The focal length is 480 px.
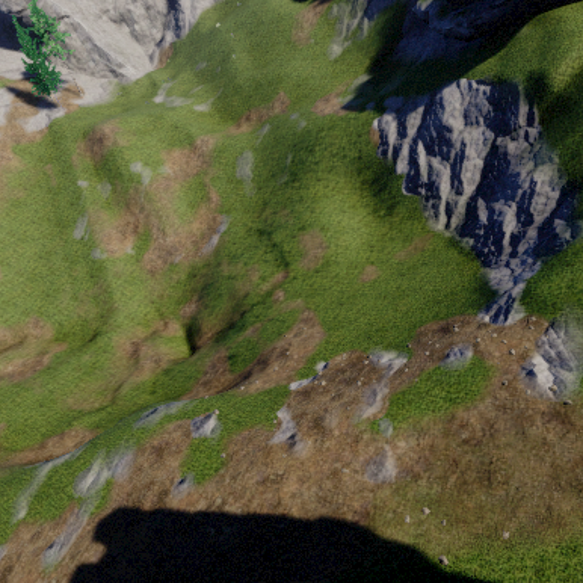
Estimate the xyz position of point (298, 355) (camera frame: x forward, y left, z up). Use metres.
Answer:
(30.84, -0.32, -4.08)

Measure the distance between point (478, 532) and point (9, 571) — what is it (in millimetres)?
21224

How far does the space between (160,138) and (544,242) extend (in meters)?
43.1

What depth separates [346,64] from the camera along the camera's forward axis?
53030 millimetres

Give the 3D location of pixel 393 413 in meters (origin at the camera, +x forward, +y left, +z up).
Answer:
(22.62, -4.58, -5.58)

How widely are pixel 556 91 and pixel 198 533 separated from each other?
34.2 meters

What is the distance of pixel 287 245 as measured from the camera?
41.2 meters

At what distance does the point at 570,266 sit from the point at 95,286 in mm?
39594

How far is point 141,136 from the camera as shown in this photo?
55275 millimetres

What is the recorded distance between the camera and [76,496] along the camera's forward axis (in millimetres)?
24672

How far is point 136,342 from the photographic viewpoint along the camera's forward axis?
42.1m

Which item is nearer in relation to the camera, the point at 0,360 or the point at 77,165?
the point at 0,360

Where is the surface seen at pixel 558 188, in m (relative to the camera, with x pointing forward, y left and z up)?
(30.42, -15.94, 6.25)

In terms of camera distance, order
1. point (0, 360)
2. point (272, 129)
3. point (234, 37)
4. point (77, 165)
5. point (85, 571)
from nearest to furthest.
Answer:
point (85, 571), point (0, 360), point (272, 129), point (77, 165), point (234, 37)

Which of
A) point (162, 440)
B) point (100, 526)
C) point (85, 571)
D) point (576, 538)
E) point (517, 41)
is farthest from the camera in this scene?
point (517, 41)

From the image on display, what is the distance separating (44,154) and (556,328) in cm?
5695

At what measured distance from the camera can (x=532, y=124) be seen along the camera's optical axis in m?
33.9

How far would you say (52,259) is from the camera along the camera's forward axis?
49.2 metres

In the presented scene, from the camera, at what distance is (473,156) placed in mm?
36601

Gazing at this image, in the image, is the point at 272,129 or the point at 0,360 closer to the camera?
the point at 0,360

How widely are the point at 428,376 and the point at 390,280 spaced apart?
11.9m

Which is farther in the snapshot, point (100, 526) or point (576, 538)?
point (100, 526)

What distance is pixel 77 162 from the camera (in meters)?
55.0
